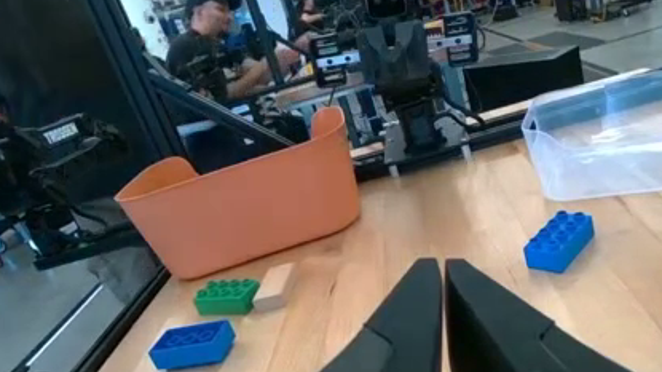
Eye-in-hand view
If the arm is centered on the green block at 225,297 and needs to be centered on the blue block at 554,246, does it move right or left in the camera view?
right
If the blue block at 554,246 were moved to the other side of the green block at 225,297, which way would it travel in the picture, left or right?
left
